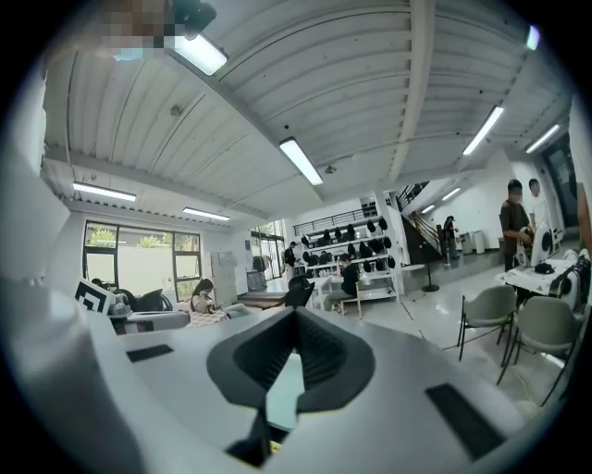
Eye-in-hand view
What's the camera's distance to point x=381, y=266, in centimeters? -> 268.6 cm
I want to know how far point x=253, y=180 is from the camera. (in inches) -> 103.7 in
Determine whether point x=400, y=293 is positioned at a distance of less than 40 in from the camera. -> no
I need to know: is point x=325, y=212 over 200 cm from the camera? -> yes
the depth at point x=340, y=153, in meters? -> 2.182 m
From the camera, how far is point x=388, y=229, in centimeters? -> 272.1 cm
